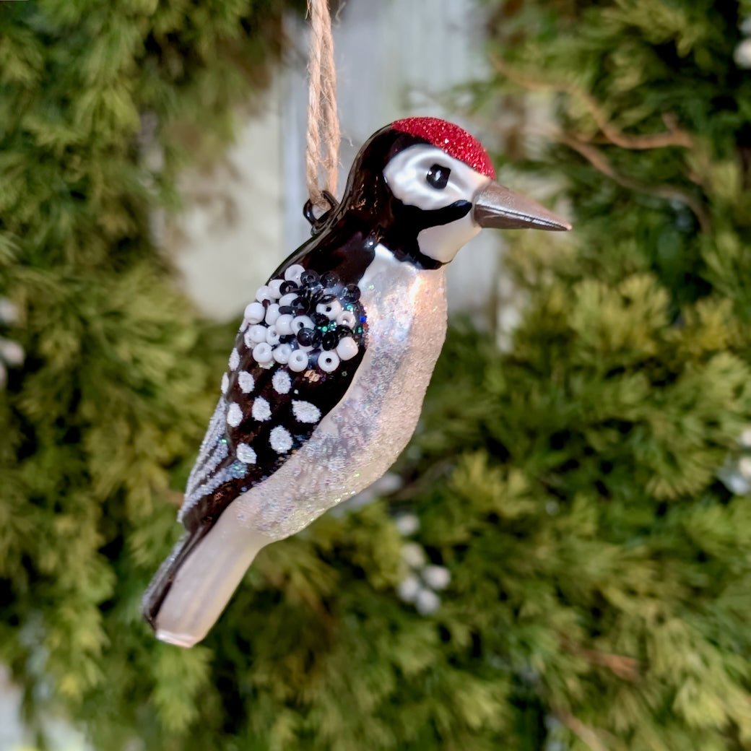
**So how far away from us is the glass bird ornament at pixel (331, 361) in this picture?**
188 mm

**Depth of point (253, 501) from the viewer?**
206 mm

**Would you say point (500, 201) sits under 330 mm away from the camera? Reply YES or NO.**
YES

